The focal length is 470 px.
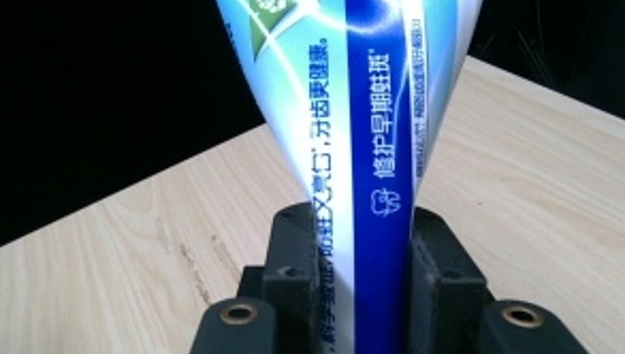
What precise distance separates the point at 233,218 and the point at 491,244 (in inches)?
7.42

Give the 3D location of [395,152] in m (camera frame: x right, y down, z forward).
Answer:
(0.015, -0.004, 0.084)

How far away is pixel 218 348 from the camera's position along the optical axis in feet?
0.20

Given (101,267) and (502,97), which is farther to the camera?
(502,97)

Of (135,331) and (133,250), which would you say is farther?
(133,250)

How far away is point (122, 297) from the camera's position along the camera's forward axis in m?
0.32

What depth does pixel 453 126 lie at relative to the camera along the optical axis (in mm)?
396

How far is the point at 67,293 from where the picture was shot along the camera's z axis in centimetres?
33.5

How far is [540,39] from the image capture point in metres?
1.22

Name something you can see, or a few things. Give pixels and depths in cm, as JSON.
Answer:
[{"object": "tube", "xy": [359, 143], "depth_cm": 8.4}]

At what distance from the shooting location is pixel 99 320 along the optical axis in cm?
30.9

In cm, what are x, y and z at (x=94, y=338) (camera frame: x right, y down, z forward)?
(-14.4, 10.7, 29.8)

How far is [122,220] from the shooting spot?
388 millimetres

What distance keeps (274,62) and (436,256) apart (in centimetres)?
4.5

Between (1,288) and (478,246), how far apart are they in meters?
0.36

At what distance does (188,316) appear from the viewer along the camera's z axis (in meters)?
0.30

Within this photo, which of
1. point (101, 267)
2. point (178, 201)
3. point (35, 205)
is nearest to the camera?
point (101, 267)

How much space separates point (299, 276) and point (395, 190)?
24 millimetres
